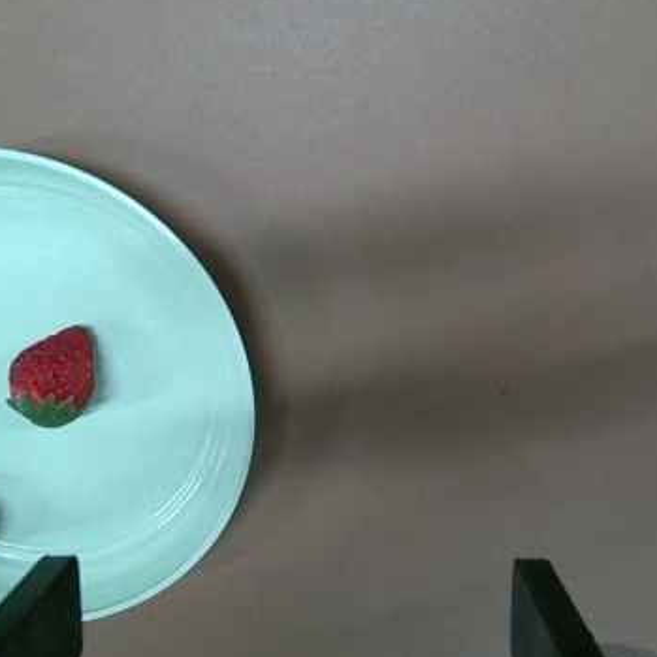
If grasping right here misses the strawberry at x=51, y=383, should the retry be further to the left or right in the camera view?
Answer:
Left
When adding a border on one side to centre the strawberry at x=51, y=383, which side gets the border, left or right?
Answer:
Left
